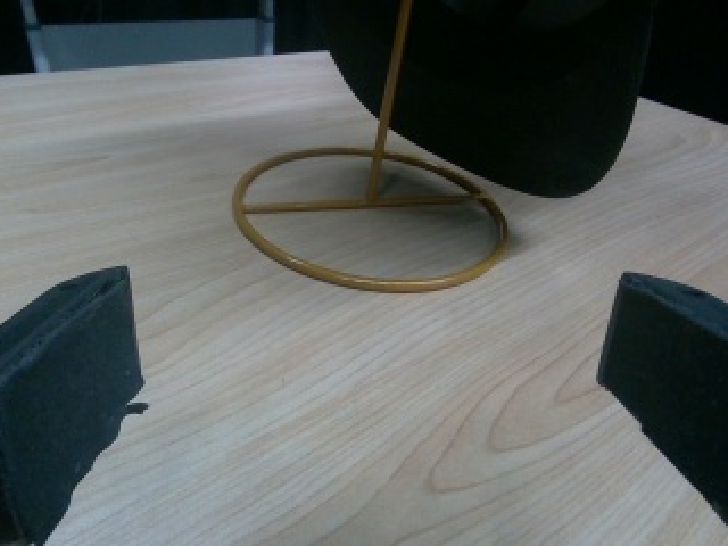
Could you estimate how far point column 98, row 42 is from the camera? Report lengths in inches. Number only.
57.9
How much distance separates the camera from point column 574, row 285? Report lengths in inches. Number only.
10.2
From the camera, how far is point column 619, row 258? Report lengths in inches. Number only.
11.4
